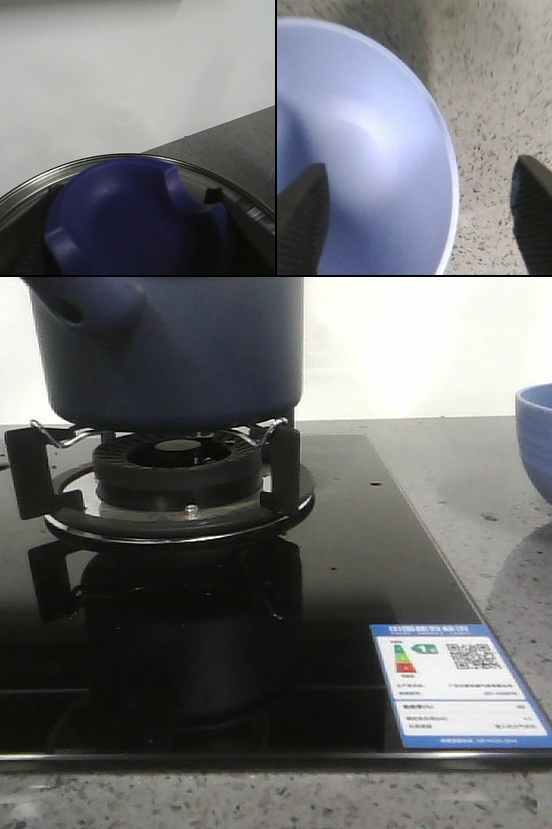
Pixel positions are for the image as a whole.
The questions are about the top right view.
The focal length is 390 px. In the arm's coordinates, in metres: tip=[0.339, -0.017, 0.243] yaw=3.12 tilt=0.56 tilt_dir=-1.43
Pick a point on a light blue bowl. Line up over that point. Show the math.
Light blue bowl: pixel (283, 138)
Spot straight below the gripper: (436, 177)
Gap right in the image ~ -0.095 m
Gap up in the image ~ 0.023 m
Image right, in the arm's axes = (cos(yaw), sin(yaw)) = (cos(3.12), sin(3.12)) = (-1.000, 0.022)
Image up, in the arm's axes = (-sin(yaw), cos(yaw)) = (-0.022, -1.000)
Move = gap right * image right + gap up * image up = -0.095 * (-1.000, 0.022) + 0.023 * (-0.022, -1.000) = (0.094, -0.025) m
Goal = tip + move = (0.339, -0.017) + (0.094, -0.025) = (0.433, -0.042) m
Length of the move = sqrt(0.094**2 + (-0.025)**2) = 0.097 m
Already lined up (within 0.02 m)? 0.097 >= 0.02, so no
